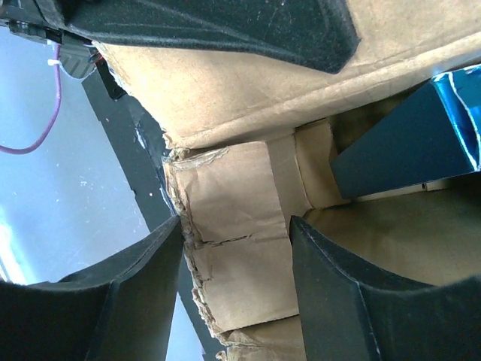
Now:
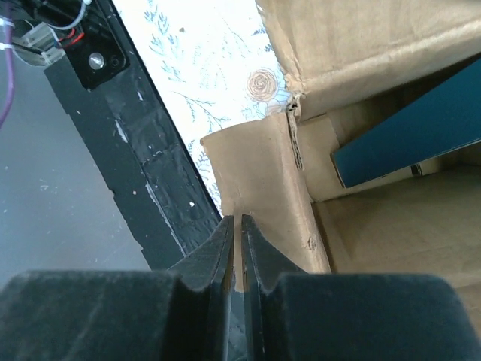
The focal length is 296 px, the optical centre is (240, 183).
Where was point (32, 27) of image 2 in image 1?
[73, 44]
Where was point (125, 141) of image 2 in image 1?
[144, 147]
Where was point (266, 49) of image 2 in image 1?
hidden
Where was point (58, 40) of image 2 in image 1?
[91, 55]
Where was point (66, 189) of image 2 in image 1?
[99, 187]
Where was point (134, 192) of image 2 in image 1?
[151, 194]
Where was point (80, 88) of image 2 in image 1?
[108, 98]
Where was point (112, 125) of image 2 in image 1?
[133, 132]
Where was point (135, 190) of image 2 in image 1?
[151, 192]
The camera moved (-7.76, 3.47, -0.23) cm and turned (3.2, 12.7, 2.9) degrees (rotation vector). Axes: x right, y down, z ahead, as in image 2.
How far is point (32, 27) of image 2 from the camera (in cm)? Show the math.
Same point in image 1: (73, 44)
Lens distortion: small
With the camera's turn undone = (73, 44) rotated by (-3.2, -12.7, -2.9) degrees = (-29, 53)
Disparity in x = -29 - 32 = -61 px
Pixels from centre = -29 - 240 = -269 px
Depth = (focal length * move right - pixels from centre * move ahead) / disparity = (296 * (-7.76) - (-269) * (-0.23)) / (-61) = (-2296.96 - 61.87) / (-61) = -2358.83 / (-61) = 38.7 cm
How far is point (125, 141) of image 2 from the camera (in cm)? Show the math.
Same point in image 1: (144, 147)
Lens distortion: small
With the camera's turn undone = (144, 147) rotated by (-3.2, -12.7, -2.9) degrees = (64, 168)
Disparity in x = 64 - 125 = -61 px
Pixels from centre = 64 - 240 = -176 px
Depth = (focal length * move right - pixels from centre * move ahead) / disparity = (296 * (-7.76) - (-176) * (-0.23)) / (-61) = (-2296.96 - 40.48) / (-61) = -2337.44 / (-61) = 38.3 cm
